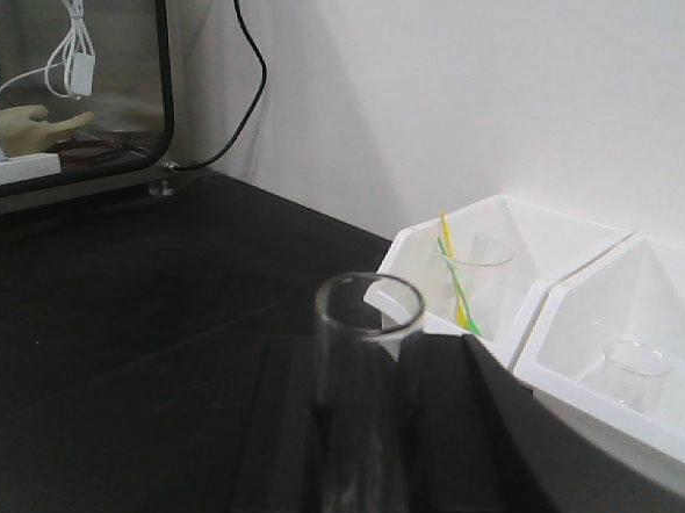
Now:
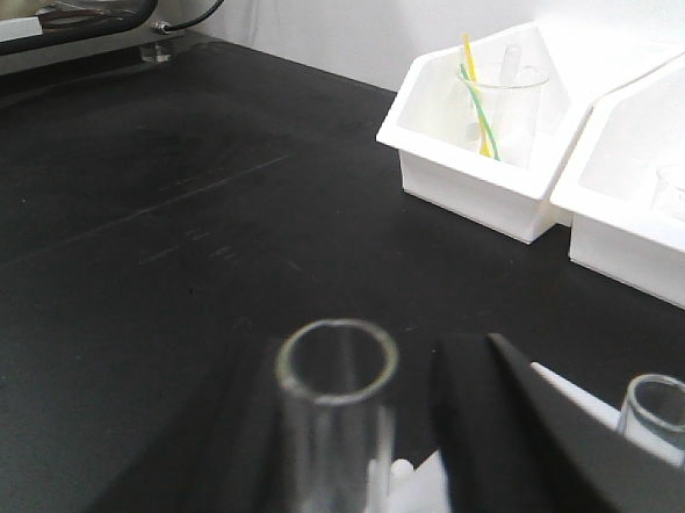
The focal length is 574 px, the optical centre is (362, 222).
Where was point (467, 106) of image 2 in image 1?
[443, 270]
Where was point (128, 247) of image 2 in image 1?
[132, 396]
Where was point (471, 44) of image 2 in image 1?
[447, 217]
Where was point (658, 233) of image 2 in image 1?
[603, 415]
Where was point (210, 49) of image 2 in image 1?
[213, 183]
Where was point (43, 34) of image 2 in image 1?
[61, 172]
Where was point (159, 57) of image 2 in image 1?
[164, 191]
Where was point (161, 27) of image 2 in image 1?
[171, 167]
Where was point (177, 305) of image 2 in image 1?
[176, 461]
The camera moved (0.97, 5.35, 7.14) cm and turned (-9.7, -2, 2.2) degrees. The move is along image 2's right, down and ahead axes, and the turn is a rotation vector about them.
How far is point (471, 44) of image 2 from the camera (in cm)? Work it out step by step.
Same point in image 1: (447, 217)
Lens distortion: small
Corrected for the turn = (447, 217) rotated by (9.7, 2, -2.2) degrees = (467, 115)
Disparity in y = 115 - 44 = 71 px
Pixels from centre = 115 - 222 = -107 px
Depth = (focal length * move down - pixels from centre * move ahead) / disparity = (574 * 5.35 - (-107) * 7.14) / 71 = (3070.9 - (-763.98)) / 71 = 3834.88 / 71 = 54.0 cm
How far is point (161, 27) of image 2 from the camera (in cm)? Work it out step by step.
Same point in image 1: (171, 167)
Lens distortion: small
Corrected for the turn = (171, 167) rotated by (9.7, 2, -2.2) degrees = (184, 75)
Disparity in y = 75 - 27 = 48 px
Pixels from centre = 75 - 222 = -147 px
Depth = (focal length * move down - pixels from centre * move ahead) / disparity = (574 * 5.35 - (-147) * 7.14) / 48 = (3070.9 - (-1049.58)) / 48 = 4120.48 / 48 = 85.8 cm
